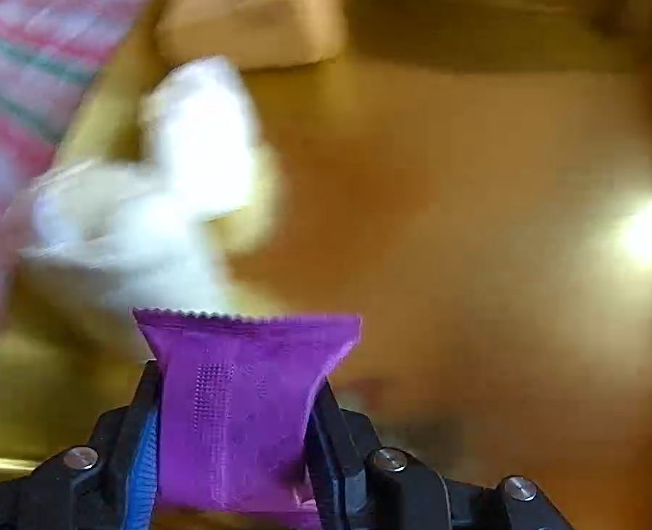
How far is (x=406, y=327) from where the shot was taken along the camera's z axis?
156 mm

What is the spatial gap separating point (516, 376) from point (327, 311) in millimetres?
73

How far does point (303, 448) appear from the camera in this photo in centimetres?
9.1

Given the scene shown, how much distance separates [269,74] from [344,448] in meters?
0.188

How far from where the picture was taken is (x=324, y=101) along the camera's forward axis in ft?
0.655

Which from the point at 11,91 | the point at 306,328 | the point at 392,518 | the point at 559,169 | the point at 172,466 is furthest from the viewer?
the point at 11,91

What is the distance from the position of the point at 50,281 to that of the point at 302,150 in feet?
0.388

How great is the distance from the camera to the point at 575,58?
0.190 m

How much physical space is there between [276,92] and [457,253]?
0.116 metres

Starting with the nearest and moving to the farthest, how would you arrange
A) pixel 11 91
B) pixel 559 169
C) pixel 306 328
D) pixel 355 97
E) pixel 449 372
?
pixel 306 328
pixel 449 372
pixel 559 169
pixel 355 97
pixel 11 91

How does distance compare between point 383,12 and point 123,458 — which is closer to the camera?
point 123,458

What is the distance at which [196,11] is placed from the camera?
177 mm

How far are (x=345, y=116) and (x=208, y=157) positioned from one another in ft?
0.247

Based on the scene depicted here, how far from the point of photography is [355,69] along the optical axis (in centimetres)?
20.5

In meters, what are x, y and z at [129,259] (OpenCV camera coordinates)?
(-0.054, -0.001, 0.115)

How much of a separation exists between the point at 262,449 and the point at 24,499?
5.0cm

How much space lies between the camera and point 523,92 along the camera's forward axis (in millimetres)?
186

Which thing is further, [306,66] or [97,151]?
[306,66]

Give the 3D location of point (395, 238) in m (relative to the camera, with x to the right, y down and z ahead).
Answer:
(0.027, -0.010, 0.169)

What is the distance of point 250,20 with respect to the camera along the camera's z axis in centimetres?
17.7

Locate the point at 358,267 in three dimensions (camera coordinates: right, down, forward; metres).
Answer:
(0.012, 0.001, 0.167)

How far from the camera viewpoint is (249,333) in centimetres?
10.4
